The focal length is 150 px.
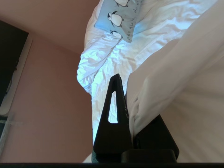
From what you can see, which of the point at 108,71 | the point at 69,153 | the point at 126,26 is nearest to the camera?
the point at 126,26

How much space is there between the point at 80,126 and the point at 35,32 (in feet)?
5.282

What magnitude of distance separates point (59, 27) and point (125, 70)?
1816 millimetres

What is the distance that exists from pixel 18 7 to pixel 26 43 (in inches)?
18.42

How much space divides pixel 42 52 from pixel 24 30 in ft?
1.443

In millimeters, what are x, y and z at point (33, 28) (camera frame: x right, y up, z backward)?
(-1196, 852, -2284)

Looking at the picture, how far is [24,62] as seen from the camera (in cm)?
198.8

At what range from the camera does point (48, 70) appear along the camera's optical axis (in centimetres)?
217.0

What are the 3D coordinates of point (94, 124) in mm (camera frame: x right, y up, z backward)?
(-131, -298, -1101)

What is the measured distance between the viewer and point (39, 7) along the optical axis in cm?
208.1

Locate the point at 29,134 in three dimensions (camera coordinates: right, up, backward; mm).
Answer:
(-863, -534, -1564)

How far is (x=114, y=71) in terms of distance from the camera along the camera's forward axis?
1109 mm

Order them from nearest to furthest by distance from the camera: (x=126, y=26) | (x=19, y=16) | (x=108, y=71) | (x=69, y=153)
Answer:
1. (x=126, y=26)
2. (x=108, y=71)
3. (x=69, y=153)
4. (x=19, y=16)

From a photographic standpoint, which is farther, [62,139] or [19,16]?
[19,16]

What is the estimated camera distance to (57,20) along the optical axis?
2.266 meters

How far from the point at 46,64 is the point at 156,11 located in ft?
5.845

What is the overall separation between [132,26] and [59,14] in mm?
1682

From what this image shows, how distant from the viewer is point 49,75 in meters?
2.130

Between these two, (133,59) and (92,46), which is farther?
(92,46)

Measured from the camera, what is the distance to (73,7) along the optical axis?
2.154 m

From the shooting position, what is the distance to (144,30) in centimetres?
97.2

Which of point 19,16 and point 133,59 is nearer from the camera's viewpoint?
point 133,59

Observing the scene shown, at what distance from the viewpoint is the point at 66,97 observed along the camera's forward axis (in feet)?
6.919
